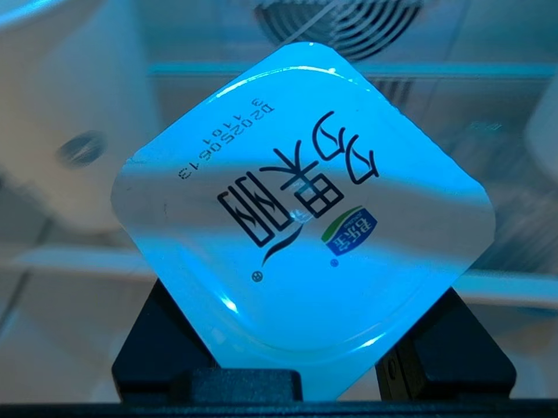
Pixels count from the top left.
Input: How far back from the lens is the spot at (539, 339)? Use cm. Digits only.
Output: 23.1
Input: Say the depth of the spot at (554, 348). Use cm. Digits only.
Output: 22.1
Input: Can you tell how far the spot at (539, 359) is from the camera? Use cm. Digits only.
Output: 23.2
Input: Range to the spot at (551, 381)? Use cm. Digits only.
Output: 22.4
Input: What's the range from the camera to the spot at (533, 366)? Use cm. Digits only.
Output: 23.5
